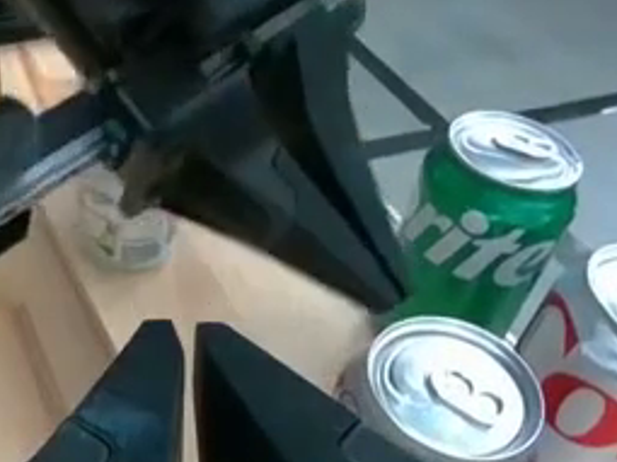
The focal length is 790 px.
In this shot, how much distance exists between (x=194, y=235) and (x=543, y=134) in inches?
7.77

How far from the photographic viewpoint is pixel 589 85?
248.7 centimetres

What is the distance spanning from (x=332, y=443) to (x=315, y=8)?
0.17 m

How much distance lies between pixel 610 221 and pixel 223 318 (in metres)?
1.76

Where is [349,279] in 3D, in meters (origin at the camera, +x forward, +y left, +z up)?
(0.213, -0.009, -0.013)

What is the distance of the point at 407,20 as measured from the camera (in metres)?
2.64

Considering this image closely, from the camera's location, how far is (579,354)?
30.2cm

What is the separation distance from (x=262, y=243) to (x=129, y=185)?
40mm

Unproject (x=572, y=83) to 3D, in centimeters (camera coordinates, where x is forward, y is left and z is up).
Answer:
(248.6, -73.6, 42.6)

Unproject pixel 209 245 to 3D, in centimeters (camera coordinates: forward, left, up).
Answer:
(45.9, 5.9, -0.8)

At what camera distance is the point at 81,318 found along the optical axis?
459 mm

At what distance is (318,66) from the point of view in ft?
0.69

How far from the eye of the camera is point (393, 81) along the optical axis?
2.34 meters

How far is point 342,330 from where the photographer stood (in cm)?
43.0

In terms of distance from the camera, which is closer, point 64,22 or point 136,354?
point 136,354

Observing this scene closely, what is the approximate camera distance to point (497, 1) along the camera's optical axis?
2824 mm

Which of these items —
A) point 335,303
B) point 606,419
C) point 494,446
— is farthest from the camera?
point 335,303

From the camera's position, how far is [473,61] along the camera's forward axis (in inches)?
98.10

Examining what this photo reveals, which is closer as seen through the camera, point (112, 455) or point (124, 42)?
point (112, 455)

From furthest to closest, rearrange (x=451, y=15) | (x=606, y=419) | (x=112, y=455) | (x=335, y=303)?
(x=451, y=15), (x=335, y=303), (x=606, y=419), (x=112, y=455)

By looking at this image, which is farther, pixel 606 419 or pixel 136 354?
pixel 606 419

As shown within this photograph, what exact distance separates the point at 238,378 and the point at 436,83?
2.35 meters
